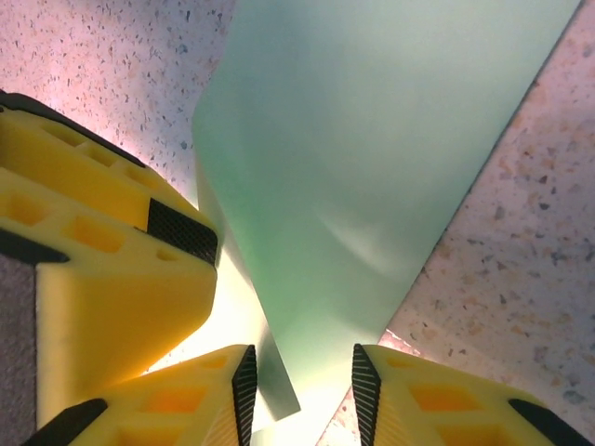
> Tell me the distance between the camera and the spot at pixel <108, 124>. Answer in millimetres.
approximately 180 millimeters
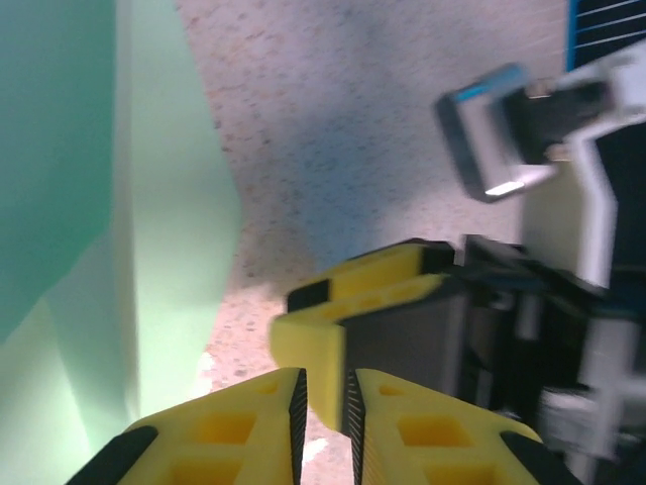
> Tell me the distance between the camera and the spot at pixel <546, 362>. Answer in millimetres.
approximately 114 millimeters
